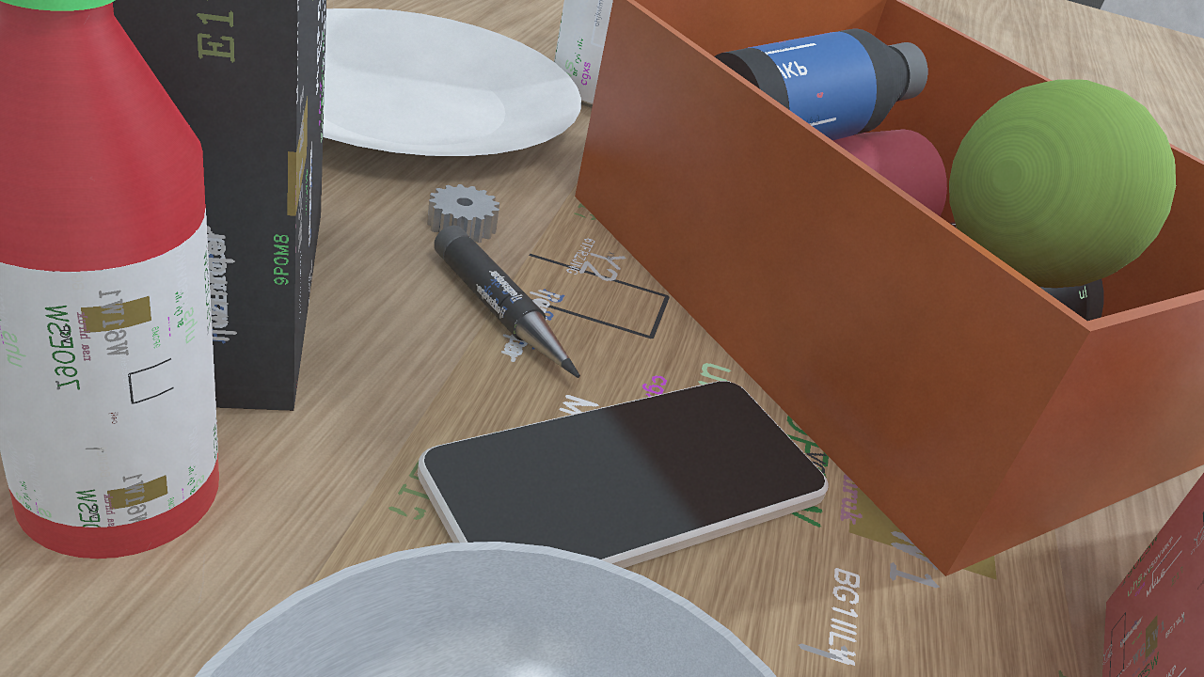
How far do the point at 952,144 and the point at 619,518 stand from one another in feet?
1.133

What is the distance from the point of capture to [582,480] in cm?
38.1

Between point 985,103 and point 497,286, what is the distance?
30.3 cm

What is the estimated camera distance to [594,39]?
2.156ft

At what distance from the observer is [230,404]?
15.27 inches

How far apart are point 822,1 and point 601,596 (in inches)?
16.53

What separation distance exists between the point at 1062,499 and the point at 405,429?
267mm

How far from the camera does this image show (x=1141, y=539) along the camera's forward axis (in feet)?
1.412

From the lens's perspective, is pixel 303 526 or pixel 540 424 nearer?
pixel 303 526

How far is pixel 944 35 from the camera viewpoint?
57.7 centimetres

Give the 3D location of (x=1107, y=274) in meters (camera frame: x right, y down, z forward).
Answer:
(0.198, -0.025, 0.391)

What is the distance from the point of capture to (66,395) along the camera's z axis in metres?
0.283

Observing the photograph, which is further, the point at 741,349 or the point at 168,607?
the point at 741,349

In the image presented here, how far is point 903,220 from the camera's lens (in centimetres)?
37.6

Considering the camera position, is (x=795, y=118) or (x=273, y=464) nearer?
(x=273, y=464)

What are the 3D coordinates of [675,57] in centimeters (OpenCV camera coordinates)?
(3.5, -13.4, 47.7)

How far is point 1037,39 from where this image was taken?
41.44 inches

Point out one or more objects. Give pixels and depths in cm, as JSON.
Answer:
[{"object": "plate", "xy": [438, 86], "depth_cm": 66.0}, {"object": "phone", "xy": [625, 477], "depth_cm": 38.8}]
